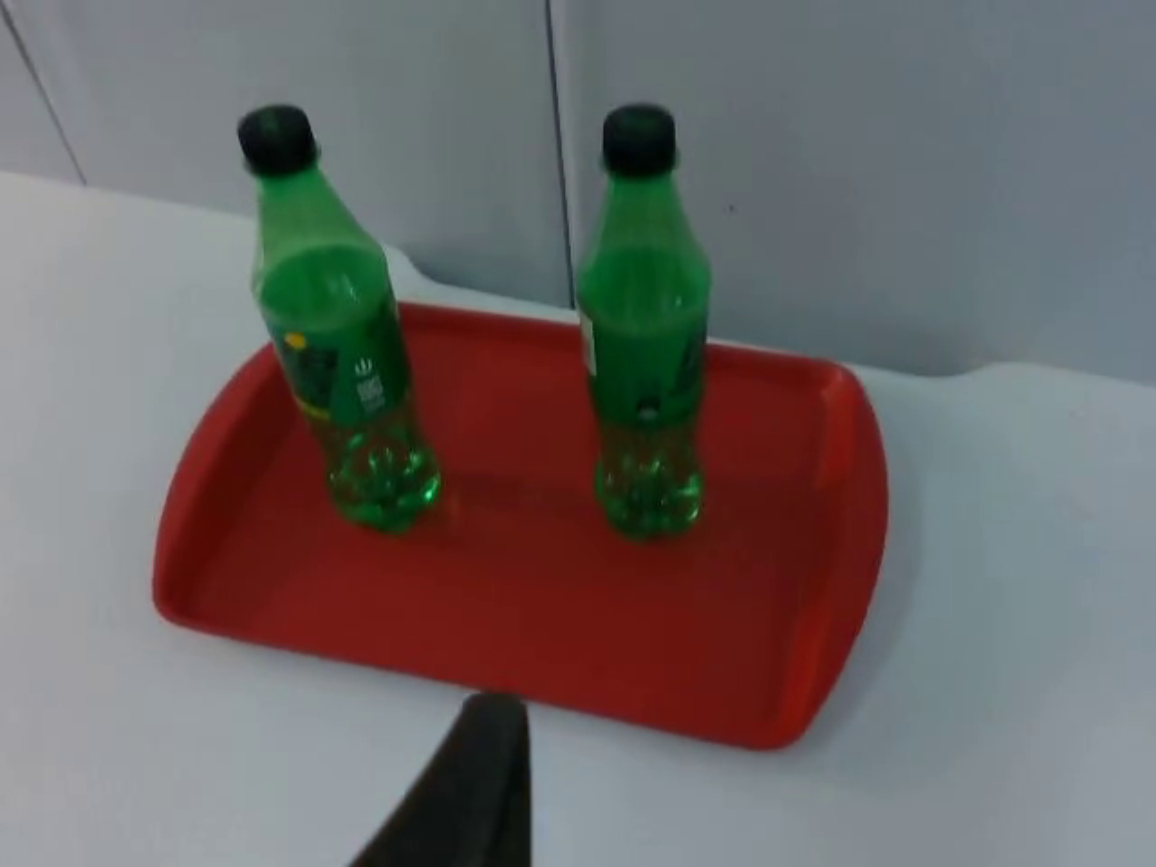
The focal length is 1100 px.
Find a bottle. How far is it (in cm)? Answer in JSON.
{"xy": [322, 289], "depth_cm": 49.0}
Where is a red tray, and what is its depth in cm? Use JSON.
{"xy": [712, 633], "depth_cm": 56.4}
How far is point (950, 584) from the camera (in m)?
0.577
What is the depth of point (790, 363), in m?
0.669
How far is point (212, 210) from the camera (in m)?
0.832
